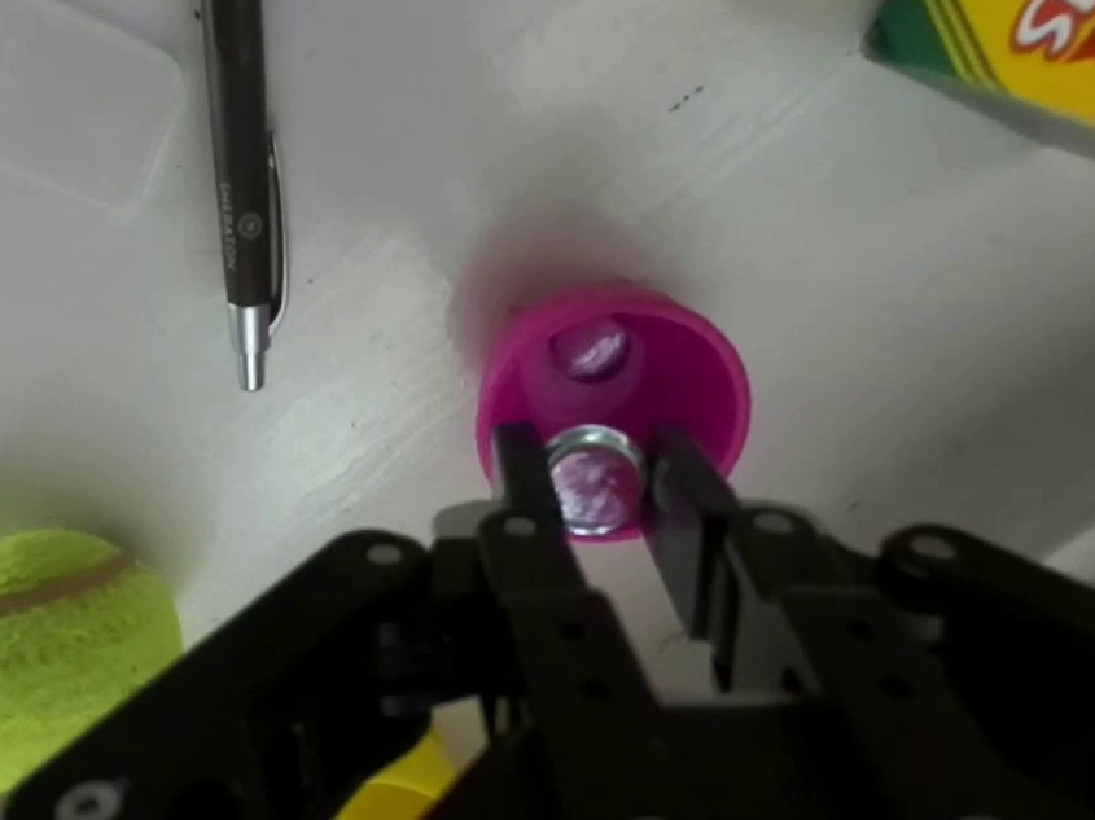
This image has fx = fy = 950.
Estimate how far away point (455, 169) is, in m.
0.209
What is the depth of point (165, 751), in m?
0.088
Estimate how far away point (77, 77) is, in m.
0.194
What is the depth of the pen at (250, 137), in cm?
19.3
